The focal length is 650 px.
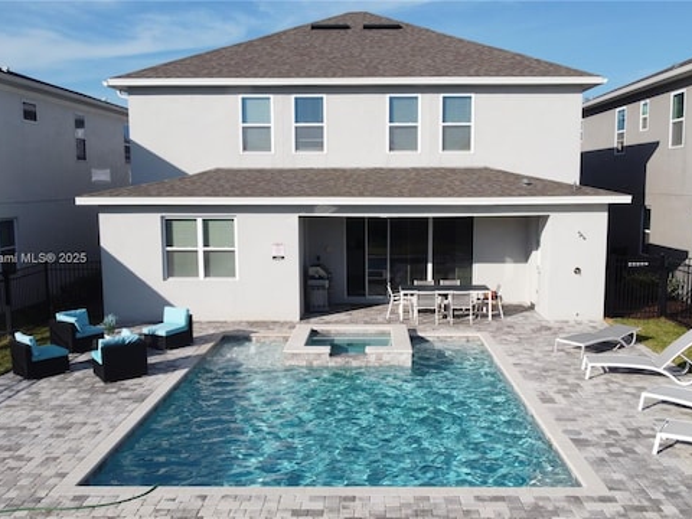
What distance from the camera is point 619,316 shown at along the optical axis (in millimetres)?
17507

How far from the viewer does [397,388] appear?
12462 millimetres

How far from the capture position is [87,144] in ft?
83.4

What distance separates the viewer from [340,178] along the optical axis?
18.3 metres

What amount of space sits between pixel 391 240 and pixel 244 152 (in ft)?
16.9

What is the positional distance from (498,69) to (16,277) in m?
15.0

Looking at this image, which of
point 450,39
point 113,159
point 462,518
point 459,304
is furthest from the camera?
point 113,159

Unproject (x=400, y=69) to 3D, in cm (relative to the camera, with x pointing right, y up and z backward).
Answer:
(160, 558, -1896)

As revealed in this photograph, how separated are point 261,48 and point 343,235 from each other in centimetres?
660

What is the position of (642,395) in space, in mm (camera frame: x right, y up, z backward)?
(4872, -2240, -10481)

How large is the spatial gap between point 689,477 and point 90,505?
24.0ft

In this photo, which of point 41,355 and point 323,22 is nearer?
point 41,355

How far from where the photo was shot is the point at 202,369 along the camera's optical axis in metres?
13.7

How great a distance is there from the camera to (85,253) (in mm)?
25487

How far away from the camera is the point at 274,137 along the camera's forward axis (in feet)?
63.4

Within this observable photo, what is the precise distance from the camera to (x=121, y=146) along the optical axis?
2894 cm

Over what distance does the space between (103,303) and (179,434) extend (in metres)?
10.4

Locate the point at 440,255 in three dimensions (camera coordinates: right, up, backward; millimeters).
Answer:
(2896, 110, -19694)

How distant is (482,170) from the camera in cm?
1884

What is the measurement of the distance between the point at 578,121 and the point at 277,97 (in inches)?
351

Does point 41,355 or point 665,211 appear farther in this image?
point 665,211

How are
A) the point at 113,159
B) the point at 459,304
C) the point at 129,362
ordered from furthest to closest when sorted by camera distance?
the point at 113,159 → the point at 459,304 → the point at 129,362
